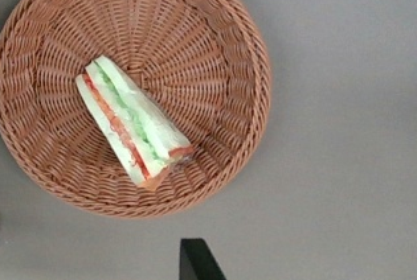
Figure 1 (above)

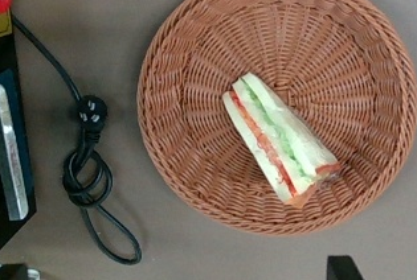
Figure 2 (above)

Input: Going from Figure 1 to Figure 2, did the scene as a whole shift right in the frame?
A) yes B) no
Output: A) yes
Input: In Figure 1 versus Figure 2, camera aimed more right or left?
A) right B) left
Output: A) right
